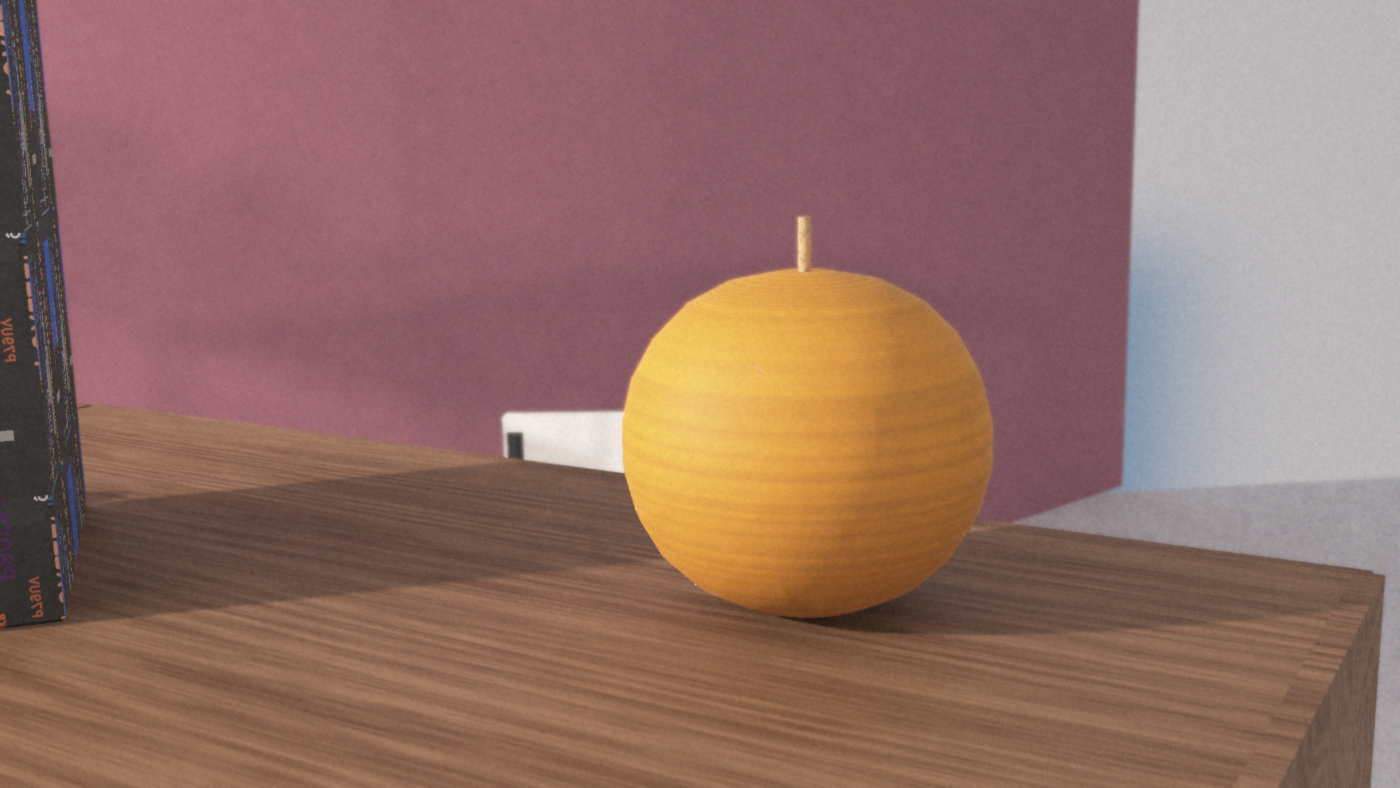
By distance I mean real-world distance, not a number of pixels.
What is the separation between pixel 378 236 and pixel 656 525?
3037 mm

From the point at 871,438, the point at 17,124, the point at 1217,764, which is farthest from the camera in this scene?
the point at 17,124

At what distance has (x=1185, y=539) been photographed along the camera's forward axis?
15.456ft

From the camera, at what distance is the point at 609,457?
2589mm

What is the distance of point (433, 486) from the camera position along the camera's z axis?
1.299 ft

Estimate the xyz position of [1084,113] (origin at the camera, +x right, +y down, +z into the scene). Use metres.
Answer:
(1.241, -0.905, 4.911)

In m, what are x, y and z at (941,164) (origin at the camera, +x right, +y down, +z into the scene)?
(0.707, -0.672, 4.454)

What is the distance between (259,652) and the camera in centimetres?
27.8

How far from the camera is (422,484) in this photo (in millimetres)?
398

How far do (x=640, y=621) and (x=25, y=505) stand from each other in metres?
0.119

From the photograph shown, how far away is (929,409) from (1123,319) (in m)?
5.164

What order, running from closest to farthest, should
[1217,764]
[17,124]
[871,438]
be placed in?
1. [1217,764]
2. [871,438]
3. [17,124]

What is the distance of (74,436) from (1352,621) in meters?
0.283

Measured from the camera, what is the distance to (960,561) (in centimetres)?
32.4

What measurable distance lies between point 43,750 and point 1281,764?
0.188 m

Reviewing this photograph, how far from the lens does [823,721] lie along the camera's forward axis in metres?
0.243

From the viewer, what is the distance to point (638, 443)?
0.912 ft

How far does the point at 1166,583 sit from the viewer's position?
307 mm

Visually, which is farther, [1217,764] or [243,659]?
[243,659]

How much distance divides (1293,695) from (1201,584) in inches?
2.32

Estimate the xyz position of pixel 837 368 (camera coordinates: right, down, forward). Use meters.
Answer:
(0.024, -0.004, 0.261)

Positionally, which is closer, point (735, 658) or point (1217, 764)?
point (1217, 764)
